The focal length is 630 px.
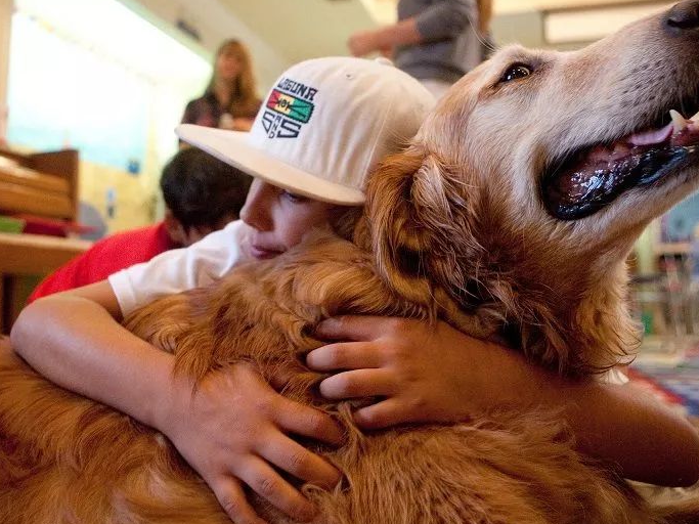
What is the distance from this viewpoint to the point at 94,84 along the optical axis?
14.7ft

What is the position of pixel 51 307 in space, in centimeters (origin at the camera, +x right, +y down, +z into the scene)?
(-43, 7, 92)

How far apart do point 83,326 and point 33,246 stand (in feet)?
4.34

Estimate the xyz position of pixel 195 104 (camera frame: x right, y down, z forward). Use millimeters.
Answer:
(-723, -740, 2998)

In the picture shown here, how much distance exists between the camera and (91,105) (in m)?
4.42

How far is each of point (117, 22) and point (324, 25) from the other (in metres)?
2.48

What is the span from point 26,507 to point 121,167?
14.3ft

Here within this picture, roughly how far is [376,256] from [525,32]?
6.24 metres

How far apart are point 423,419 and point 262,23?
6.08 metres

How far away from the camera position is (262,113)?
1.11 metres

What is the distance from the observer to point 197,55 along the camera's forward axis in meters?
5.19

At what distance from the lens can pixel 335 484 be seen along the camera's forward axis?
682 millimetres

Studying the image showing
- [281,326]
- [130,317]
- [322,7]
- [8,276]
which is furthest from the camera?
[322,7]

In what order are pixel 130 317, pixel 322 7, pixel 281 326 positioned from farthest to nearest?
pixel 322 7, pixel 130 317, pixel 281 326

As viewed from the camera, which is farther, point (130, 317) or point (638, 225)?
point (130, 317)

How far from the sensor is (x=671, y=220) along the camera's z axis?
25.1 ft

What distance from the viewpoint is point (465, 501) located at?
2.08 feet

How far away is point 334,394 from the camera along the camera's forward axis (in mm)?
717

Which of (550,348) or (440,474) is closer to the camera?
(440,474)

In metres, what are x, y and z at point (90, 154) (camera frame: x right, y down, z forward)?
(-1.79, -0.74, 4.40)

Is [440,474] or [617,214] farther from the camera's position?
[617,214]

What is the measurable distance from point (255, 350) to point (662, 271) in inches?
307

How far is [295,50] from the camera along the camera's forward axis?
698 centimetres
